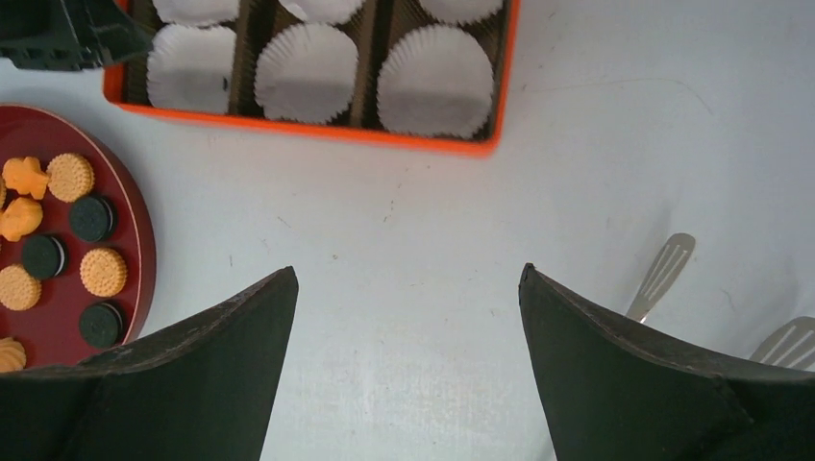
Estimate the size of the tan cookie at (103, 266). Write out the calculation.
Physical span ≈ 4.8 cm
Edges: (103, 248), (103, 297)
Span in pixels = 297 - 248 = 49 px
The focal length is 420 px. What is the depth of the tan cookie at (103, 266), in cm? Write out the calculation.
Distance = focal length · physical span / span in pixels = 420 · 4.8 / 49 = 41.1 cm
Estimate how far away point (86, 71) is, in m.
0.404
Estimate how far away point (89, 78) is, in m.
0.404
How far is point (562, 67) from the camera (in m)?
0.324
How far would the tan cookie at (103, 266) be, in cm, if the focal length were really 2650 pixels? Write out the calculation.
Distance = focal length · physical span / span in pixels = 2650 · 4.8 / 49 = 259.6 cm
